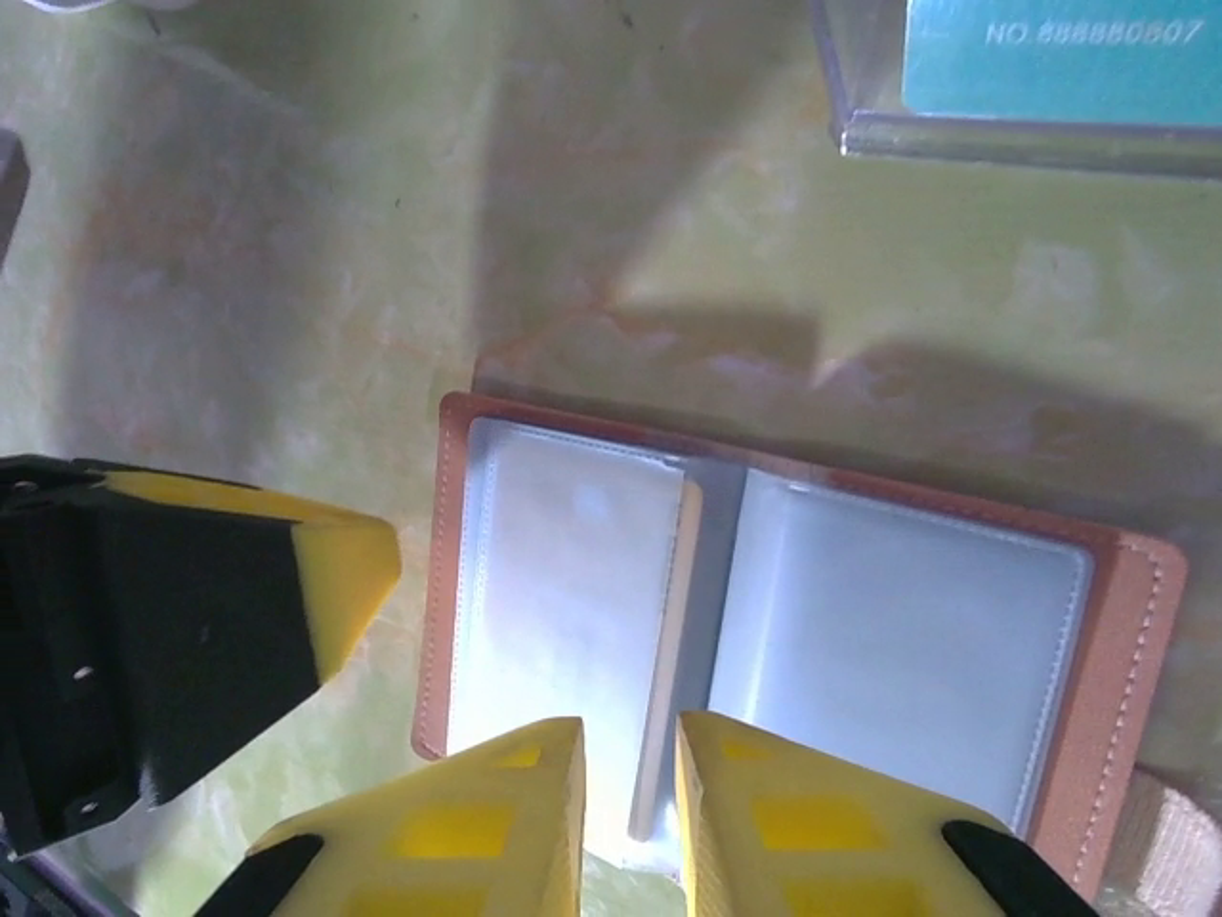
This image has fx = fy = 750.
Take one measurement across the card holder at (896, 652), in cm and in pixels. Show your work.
True span ≈ 16.5 cm
Opposite edges: (428, 601), (1135, 752)
Span in pixels = sqrt((1135 - 428)^2 + (752 - 601)^2) = 723 px
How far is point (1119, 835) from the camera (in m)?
0.13
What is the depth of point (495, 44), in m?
0.18
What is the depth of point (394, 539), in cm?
18.2
